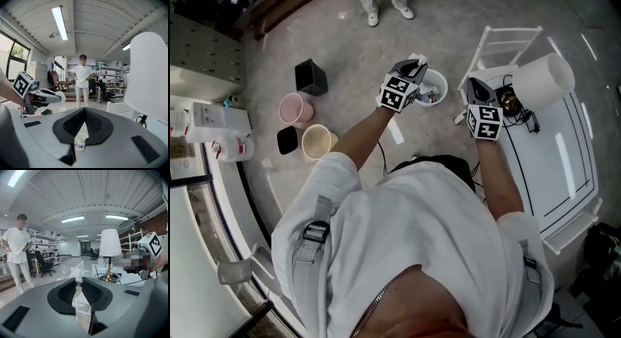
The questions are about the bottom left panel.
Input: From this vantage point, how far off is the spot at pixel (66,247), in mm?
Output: 5640 millimetres.
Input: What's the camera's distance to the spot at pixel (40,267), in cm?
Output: 150.2 centimetres.
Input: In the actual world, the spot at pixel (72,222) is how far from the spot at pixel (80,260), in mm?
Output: 3317 millimetres.
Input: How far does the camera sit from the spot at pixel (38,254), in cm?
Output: 130.6 centimetres.
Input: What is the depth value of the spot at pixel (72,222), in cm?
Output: 281.8 centimetres.
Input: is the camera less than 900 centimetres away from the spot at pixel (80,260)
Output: Yes.
